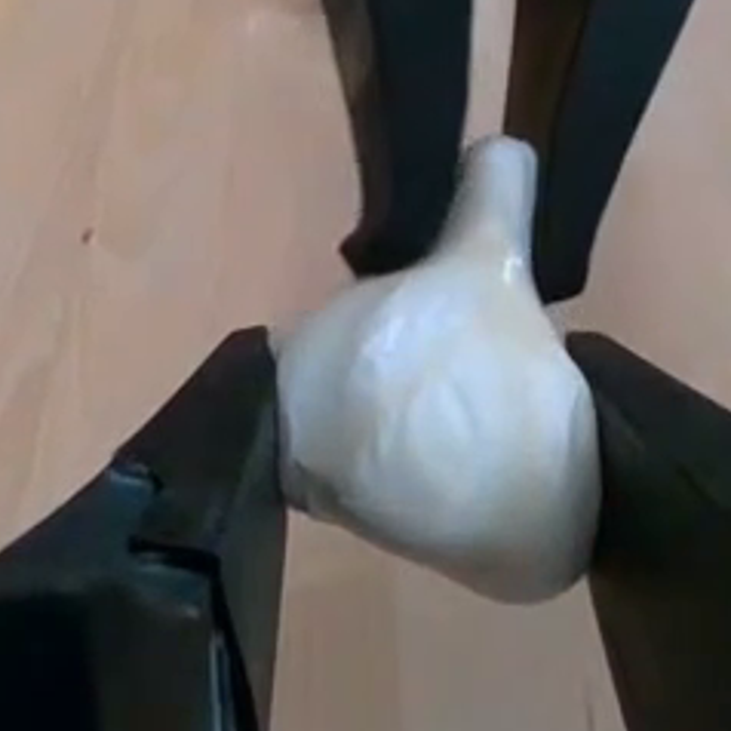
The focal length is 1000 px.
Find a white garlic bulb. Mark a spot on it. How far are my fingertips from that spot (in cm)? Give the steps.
Where the fingertips would meet: at (421, 393), depth ≈ 10.9 cm
White garlic bulb: at (437, 428), depth ≈ 8.4 cm
Ahead = object depth - fingertip depth = 8.4 - 10.9 = -2.5 cm
Right of the fingertips ≈ -0.1 cm
Down from the fingertips ≈ -0.1 cm
Straight-line distance = √(ahead² + right² + down²) = √((-2.5)² + (-0.1)² + (-0.1)²) = 2.5 cm
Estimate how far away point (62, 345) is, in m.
0.277
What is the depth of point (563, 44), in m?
0.098
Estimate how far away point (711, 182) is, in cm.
26.6
